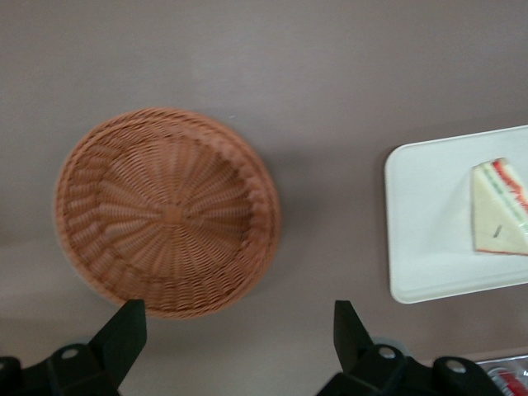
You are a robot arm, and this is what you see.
| the basket @ (165, 210) separation from fingertips | 32.6 cm |
